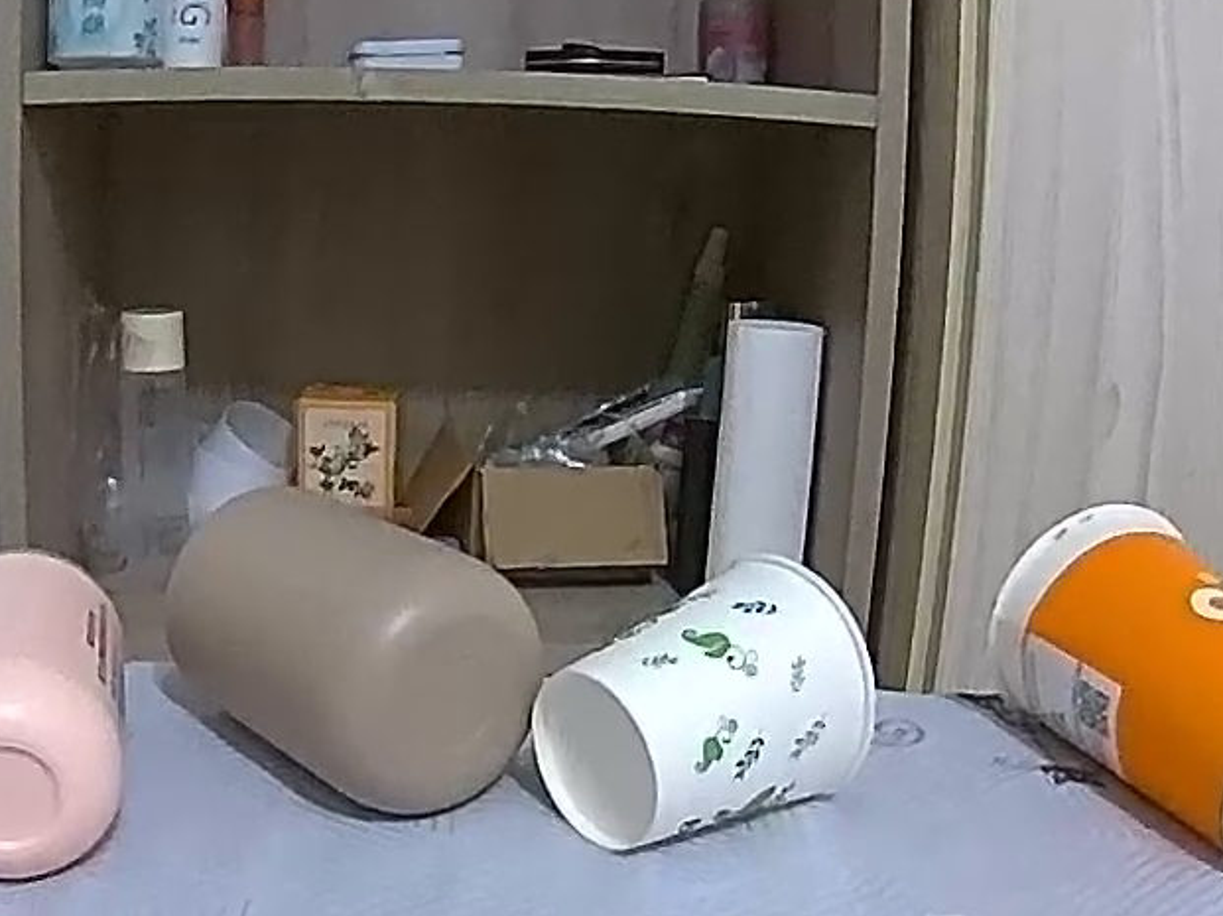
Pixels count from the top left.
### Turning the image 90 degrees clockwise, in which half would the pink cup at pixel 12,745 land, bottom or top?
Top.

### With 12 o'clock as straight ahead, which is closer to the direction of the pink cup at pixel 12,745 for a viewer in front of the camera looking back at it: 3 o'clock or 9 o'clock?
3 o'clock.

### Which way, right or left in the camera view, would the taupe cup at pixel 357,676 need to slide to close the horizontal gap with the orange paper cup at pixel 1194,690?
Right.

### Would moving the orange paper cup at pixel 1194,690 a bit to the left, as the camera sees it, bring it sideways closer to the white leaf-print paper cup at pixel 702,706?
Yes.

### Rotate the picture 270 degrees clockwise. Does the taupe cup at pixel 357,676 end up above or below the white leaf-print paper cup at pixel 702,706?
Below.

